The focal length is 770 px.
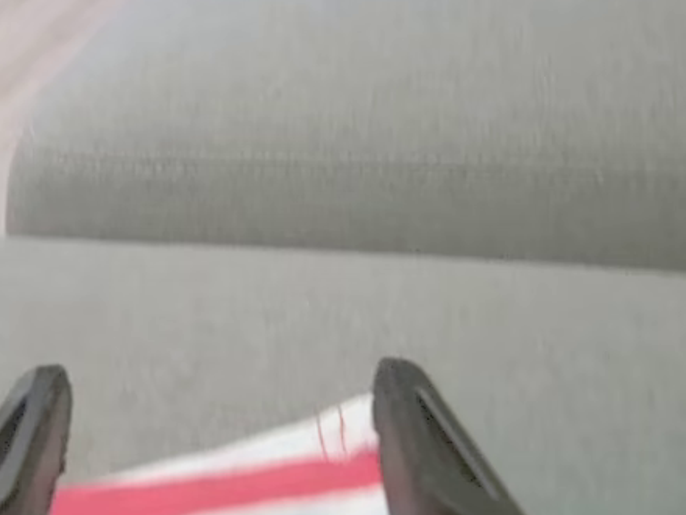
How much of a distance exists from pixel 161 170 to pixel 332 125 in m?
0.100

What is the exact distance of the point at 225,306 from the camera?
261 mm

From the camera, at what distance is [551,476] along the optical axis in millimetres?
196

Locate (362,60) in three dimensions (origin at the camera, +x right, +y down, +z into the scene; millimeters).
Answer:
(9, -112, 457)

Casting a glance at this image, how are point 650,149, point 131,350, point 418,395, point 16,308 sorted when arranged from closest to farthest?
point 418,395, point 131,350, point 16,308, point 650,149

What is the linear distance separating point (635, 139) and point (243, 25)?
245 mm

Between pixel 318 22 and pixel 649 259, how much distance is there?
0.780 feet

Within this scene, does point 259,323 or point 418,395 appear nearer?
point 418,395

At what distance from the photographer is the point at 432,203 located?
0.413 metres

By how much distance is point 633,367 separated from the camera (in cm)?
23.5

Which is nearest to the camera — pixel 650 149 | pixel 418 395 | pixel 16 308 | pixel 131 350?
pixel 418 395

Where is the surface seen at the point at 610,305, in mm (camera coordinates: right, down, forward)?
(86, 16, 268)

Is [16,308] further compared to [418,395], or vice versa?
[16,308]

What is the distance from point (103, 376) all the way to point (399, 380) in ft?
0.488

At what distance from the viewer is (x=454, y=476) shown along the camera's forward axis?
3.40 inches

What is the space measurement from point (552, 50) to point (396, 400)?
38.2 centimetres

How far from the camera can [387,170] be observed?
415 mm

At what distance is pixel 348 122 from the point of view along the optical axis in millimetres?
428

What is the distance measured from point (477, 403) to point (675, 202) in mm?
222

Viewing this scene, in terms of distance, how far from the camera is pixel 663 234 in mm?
400

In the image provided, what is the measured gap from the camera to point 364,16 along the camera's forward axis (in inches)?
19.43

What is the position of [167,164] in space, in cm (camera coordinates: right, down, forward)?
(-10.0, -5.3, 43.6)
